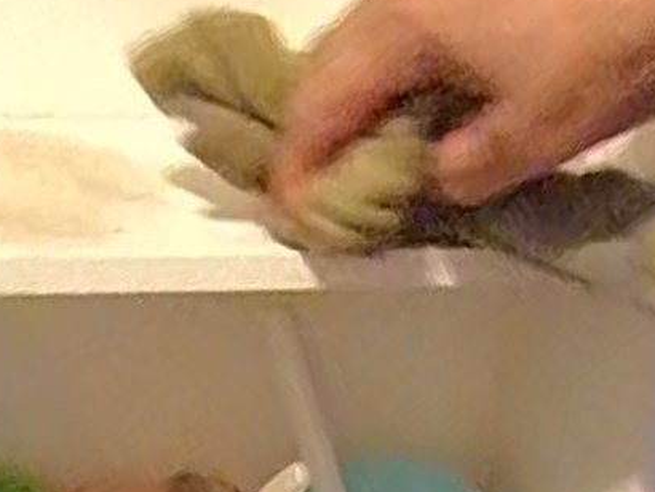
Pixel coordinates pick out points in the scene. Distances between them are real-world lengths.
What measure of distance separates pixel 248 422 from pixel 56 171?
14.5 cm

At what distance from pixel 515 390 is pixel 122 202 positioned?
0.240m

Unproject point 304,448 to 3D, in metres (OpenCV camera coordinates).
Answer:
(-0.009, 0.081, 0.480)

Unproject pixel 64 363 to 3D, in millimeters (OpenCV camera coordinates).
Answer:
(-107, 48, 499)

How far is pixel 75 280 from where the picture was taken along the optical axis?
33.5 centimetres

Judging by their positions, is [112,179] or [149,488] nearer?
[112,179]

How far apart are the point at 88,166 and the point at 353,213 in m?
0.118

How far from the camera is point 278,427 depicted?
0.484m

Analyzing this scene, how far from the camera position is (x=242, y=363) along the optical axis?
48.7cm

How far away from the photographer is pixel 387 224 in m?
0.320

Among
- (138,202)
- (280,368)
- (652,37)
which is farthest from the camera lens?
(280,368)

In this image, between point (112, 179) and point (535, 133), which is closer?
point (535, 133)

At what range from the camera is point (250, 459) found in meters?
0.486

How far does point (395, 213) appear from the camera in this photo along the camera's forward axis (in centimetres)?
31.8

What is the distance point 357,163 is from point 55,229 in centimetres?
9.3

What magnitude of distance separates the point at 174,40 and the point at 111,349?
18.4 centimetres

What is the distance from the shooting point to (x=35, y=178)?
38.6 centimetres

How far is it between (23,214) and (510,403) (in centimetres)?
26.4

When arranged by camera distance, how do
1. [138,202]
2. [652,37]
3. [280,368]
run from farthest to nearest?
[280,368]
[138,202]
[652,37]

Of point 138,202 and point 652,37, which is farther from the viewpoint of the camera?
point 138,202

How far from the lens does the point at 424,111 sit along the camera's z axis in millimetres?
313

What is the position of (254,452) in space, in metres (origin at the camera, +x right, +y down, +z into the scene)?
(-0.029, 0.083, 0.486)

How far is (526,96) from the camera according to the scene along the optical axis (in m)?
0.284
